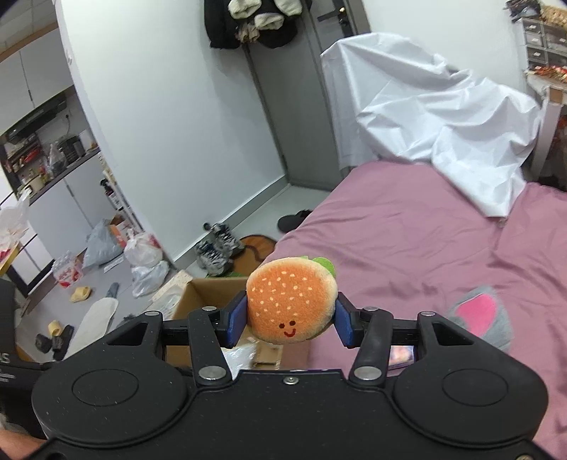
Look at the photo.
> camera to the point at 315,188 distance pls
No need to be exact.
Looks like 160 centimeters.
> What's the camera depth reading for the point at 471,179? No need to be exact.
Depth: 44 centimeters.
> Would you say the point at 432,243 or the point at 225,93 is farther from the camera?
It's the point at 225,93.
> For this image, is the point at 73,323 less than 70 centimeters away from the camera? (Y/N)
N
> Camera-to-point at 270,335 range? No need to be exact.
Roughly 12 centimeters.
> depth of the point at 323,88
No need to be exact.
Its depth is about 114 centimeters.
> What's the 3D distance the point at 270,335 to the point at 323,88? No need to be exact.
It's about 127 centimeters.
